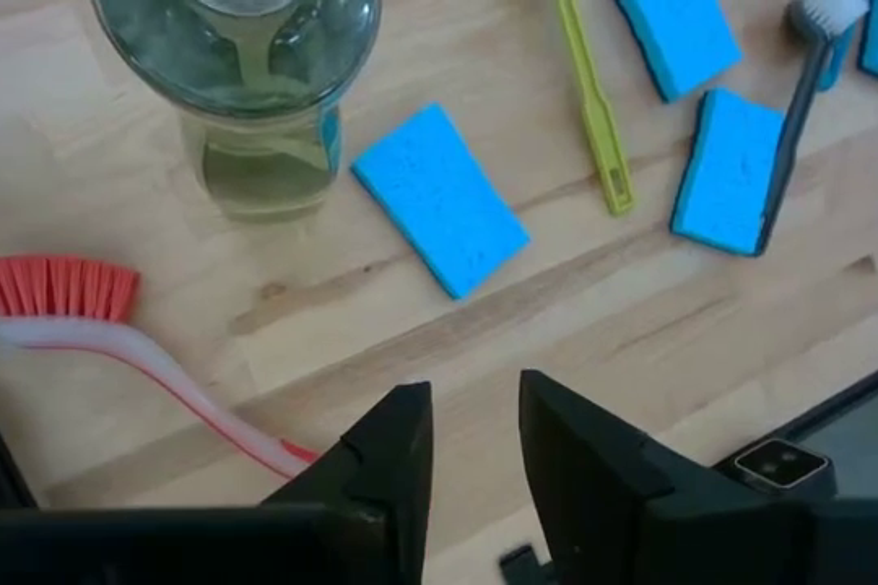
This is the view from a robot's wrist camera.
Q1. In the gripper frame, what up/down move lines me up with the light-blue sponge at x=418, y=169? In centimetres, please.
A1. up 2.1

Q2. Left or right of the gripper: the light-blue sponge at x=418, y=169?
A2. left

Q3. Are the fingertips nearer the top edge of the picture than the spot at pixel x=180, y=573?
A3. Yes.

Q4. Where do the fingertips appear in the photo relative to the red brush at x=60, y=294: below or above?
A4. Below.

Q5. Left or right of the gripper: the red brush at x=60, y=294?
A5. left

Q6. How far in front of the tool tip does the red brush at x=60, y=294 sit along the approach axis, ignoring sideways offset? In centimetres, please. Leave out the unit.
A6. 14.3

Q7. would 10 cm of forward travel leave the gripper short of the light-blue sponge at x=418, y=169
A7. Yes.

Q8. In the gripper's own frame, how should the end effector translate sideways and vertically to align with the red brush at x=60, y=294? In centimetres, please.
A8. left 18.6 and down 3.0

